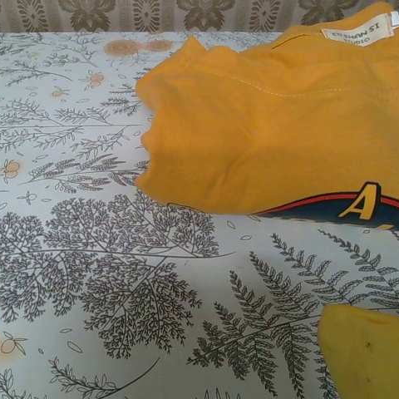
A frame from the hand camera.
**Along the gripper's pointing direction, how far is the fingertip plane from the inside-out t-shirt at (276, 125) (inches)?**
4.2 in

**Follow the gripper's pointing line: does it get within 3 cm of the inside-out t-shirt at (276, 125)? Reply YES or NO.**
NO

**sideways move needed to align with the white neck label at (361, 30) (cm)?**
Right: 13.4 cm

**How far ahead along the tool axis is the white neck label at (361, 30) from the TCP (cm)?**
16.2 cm

